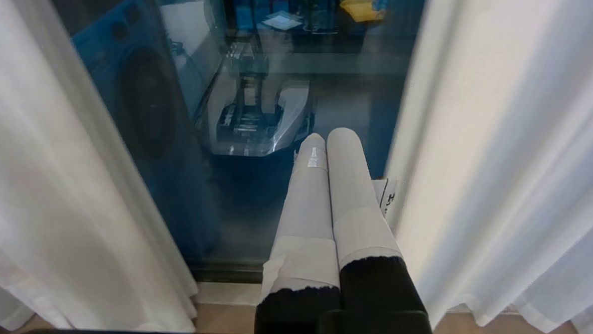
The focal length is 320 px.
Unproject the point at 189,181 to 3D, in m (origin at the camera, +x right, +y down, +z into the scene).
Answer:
(-0.310, 0.042, 0.948)

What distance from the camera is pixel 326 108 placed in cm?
72.0

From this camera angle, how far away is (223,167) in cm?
89.5

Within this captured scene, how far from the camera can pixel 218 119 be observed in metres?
0.784

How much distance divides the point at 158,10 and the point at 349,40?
0.366m

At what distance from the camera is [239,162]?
87.6 centimetres

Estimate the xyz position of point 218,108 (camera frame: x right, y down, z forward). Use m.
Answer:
(-0.181, -0.137, 0.760)

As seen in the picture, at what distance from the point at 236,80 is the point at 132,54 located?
8.67 inches

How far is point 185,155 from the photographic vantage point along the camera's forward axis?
87.5cm

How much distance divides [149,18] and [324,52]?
34.4cm

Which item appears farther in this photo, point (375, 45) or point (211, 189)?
point (211, 189)

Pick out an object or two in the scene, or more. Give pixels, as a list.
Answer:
- wooden floor (223,320)

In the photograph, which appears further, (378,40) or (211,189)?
(211,189)

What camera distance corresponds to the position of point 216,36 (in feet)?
2.106

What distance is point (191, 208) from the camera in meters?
1.039

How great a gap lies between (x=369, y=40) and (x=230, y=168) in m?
0.493

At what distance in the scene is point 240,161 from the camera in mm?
875
